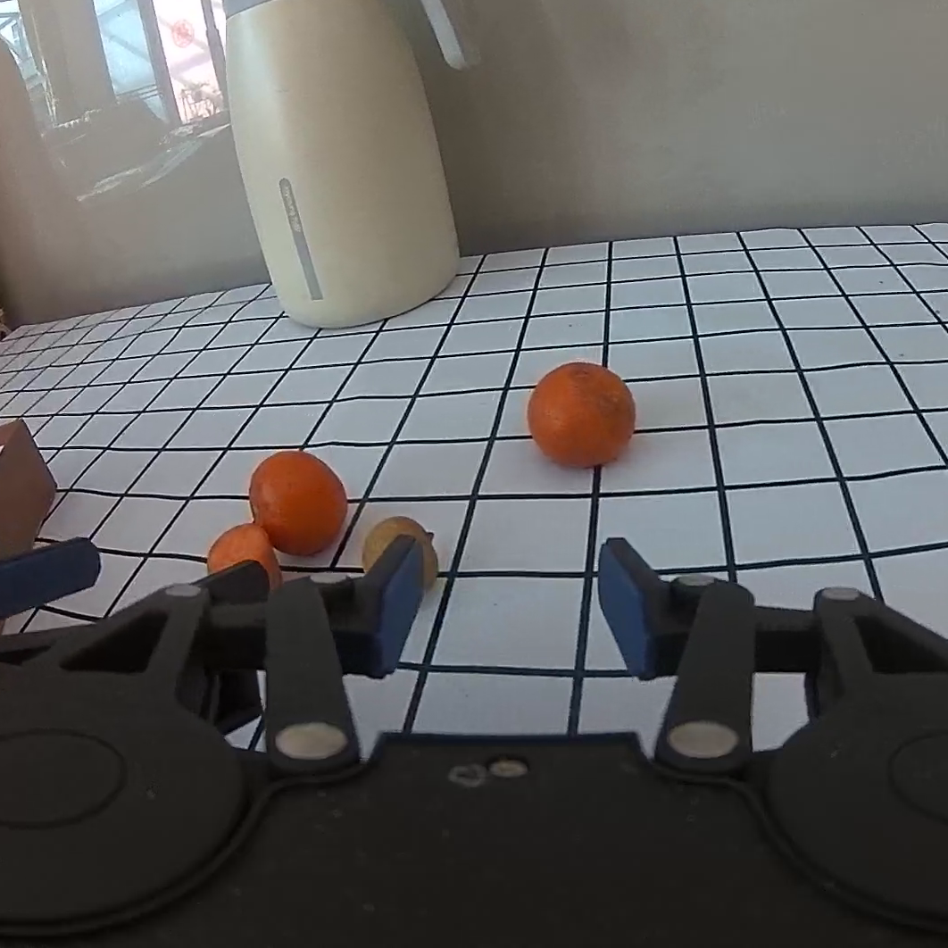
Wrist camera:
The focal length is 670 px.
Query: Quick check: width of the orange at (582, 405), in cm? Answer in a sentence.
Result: The breadth of the orange at (582, 405) is about 4.1 centimetres.
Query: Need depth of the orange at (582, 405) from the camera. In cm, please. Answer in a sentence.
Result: The scene depth at the orange at (582, 405) is 24.4 centimetres.
